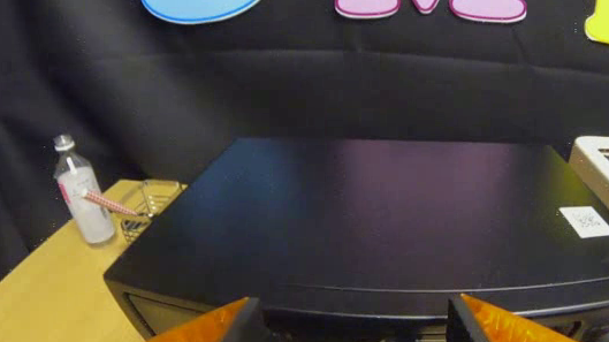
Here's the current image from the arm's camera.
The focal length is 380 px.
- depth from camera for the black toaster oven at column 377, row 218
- It's roughly 8.7 inches from the lens.
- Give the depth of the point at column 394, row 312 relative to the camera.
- Roughly 5.9 inches.
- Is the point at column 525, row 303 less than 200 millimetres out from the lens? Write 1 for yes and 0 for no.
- 1
